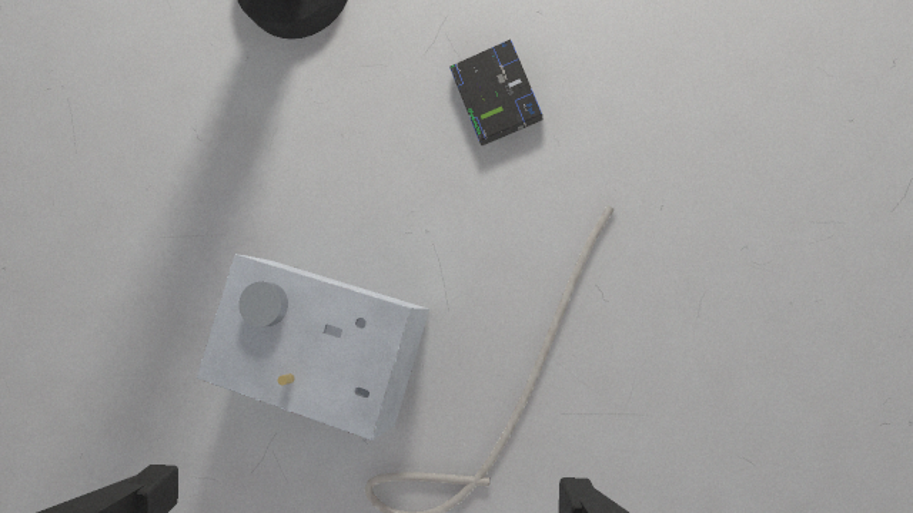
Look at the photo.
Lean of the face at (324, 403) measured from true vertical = 90°
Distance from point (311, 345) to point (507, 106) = 210 millimeters
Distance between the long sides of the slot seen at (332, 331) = 7 millimeters
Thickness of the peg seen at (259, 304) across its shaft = 29 millimeters
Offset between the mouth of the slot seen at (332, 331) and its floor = 3 millimeters
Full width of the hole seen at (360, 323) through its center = 7 millimeters
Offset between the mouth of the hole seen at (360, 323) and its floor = 4 millimeters
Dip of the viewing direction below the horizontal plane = 79°
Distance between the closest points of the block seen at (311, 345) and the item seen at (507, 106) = 123 millimeters
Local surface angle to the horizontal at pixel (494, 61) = 0°
